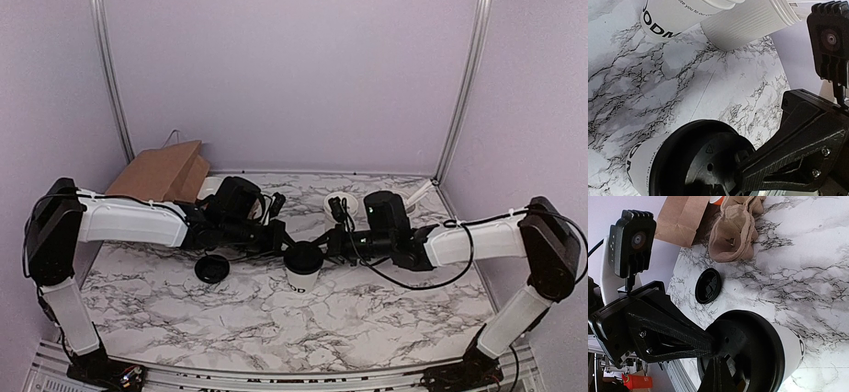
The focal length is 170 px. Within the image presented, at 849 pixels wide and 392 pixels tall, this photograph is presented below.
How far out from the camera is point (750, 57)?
1.316ft

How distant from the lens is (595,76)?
0.517 feet

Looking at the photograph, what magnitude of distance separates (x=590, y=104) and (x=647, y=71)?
0.273ft

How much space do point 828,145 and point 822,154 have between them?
0.038 feet

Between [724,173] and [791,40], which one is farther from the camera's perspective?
[791,40]

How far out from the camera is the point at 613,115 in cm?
16.6

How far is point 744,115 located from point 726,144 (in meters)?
0.236

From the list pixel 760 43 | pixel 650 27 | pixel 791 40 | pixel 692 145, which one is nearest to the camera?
pixel 692 145

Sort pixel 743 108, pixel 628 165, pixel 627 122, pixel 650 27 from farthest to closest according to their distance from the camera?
pixel 743 108 > pixel 650 27 > pixel 627 122 > pixel 628 165

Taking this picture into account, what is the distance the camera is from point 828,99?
0.140m

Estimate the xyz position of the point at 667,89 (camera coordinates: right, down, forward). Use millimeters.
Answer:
(-67, -11, 224)

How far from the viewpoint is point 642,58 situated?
205 mm

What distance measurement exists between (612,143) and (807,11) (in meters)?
0.301

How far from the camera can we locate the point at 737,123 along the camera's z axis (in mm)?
317

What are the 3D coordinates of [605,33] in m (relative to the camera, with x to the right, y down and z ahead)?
(-0.135, -0.078, 0.171)

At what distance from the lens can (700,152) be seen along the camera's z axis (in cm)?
9.2

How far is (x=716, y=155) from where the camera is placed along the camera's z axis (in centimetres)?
10.0

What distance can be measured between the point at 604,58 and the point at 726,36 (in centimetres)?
19.8

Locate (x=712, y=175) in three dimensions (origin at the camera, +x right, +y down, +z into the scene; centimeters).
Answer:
(-0.3, 4.5, 9.6)

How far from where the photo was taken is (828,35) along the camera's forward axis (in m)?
0.090

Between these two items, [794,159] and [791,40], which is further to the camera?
[791,40]

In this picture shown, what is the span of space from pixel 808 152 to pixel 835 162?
1.38 inches

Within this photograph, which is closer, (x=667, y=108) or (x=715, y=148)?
(x=715, y=148)
